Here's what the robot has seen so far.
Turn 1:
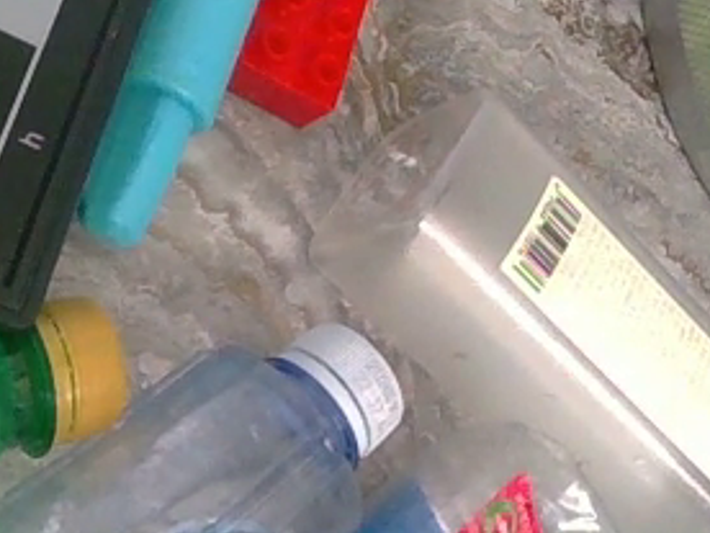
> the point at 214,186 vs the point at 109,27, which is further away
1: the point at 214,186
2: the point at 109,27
1
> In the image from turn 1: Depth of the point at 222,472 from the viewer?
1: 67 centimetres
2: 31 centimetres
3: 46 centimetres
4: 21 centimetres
4
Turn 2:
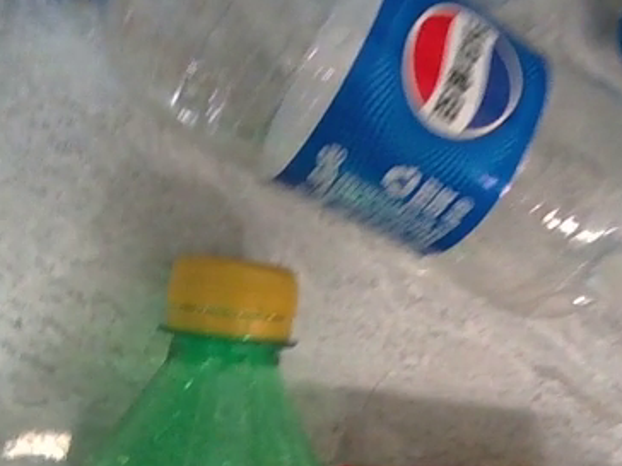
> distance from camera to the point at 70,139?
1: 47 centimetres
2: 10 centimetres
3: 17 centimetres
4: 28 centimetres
3
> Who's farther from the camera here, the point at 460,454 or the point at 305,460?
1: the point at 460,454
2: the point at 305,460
1
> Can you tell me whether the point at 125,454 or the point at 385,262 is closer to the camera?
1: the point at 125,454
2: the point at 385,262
1
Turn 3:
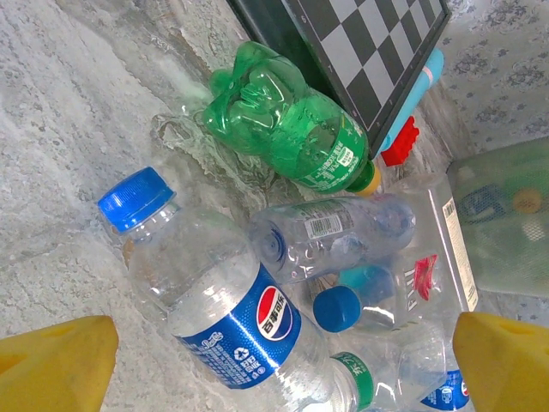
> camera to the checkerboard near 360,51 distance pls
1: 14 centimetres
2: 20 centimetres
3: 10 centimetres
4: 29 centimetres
4
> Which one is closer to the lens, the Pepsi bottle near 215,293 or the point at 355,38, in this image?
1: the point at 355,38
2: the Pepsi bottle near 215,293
2
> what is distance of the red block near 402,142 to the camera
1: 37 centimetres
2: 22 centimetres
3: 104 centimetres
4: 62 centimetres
1
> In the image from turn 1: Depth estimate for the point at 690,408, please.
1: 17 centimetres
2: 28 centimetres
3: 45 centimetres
2
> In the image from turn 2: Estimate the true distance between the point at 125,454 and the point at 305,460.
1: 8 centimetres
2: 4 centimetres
2
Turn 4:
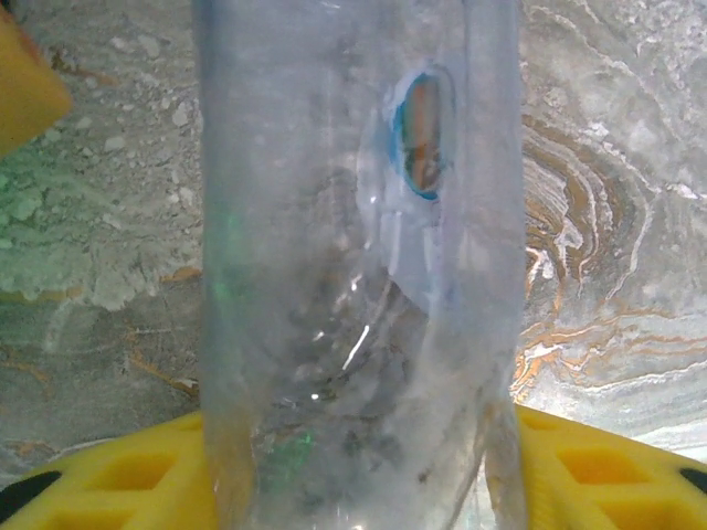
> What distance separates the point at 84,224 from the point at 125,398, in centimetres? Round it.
4 centimetres
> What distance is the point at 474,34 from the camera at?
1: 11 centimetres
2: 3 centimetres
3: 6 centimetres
1
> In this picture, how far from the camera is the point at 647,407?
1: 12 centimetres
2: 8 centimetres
1
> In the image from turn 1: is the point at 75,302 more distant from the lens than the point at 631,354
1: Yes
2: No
2
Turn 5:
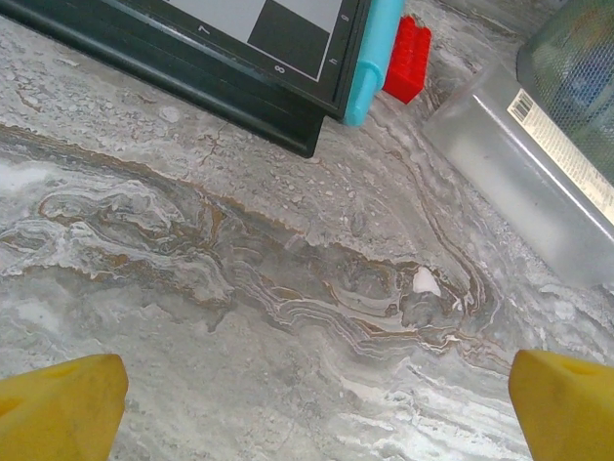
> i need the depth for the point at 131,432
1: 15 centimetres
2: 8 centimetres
1
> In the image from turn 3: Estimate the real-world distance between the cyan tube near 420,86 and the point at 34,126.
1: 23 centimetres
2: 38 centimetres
2
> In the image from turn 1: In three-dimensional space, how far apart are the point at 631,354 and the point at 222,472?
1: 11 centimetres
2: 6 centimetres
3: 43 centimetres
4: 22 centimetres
1
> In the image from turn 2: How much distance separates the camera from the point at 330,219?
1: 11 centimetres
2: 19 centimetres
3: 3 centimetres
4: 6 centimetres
2
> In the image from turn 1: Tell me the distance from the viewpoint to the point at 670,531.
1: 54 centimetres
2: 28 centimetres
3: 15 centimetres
2
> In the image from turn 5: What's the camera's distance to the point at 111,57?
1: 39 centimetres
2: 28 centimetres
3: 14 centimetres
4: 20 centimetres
4
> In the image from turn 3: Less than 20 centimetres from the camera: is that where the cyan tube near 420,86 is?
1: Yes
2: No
2
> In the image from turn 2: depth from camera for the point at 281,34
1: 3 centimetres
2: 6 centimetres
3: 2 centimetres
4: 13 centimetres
4
